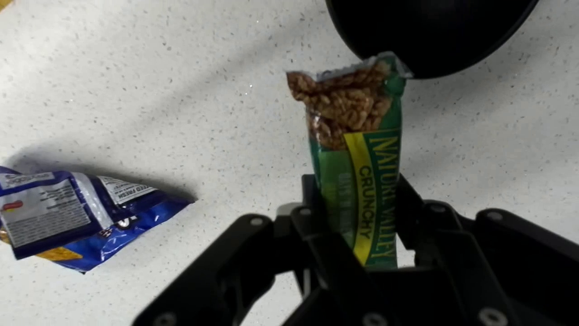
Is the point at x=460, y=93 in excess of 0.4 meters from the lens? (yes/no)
no
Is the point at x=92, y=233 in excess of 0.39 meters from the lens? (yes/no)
no
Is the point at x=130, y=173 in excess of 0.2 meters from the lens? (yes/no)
yes
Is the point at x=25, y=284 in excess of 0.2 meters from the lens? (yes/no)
yes
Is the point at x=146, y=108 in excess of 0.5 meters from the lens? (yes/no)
no
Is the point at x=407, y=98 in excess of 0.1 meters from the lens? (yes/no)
yes
